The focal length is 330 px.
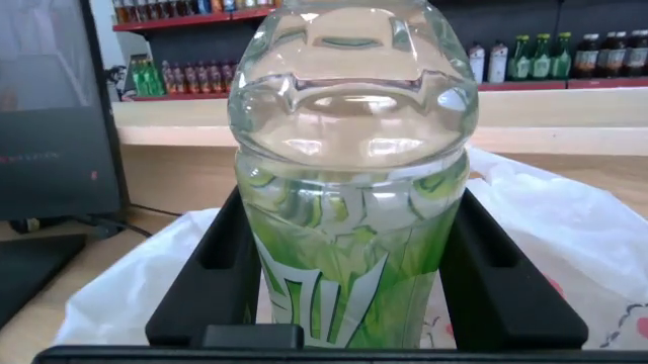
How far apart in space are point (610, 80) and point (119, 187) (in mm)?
1857

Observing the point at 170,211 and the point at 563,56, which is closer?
the point at 170,211

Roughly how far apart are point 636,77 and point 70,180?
77.01 inches

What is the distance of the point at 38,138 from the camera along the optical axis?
1.067 feet

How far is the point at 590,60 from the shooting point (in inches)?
55.72

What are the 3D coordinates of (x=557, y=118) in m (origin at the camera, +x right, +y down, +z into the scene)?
(0.184, -0.050, 0.255)

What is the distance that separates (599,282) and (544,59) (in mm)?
1689

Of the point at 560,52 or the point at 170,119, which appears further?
the point at 560,52

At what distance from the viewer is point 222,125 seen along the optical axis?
1.077 ft

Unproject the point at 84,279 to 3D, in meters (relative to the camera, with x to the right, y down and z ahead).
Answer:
(-0.300, 0.122, 0.414)

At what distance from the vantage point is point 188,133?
33.5cm

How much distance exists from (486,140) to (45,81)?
40.4cm

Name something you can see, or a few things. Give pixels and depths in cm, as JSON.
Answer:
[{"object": "monitor", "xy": [51, 101], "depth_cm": 32.0}, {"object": "bag", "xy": [567, 222], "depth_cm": 17.9}]

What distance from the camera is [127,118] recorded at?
1.251 ft

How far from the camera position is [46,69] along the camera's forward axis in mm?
315

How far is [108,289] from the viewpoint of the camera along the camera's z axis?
17.7 cm

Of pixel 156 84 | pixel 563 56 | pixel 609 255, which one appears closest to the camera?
pixel 609 255

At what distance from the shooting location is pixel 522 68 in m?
1.52
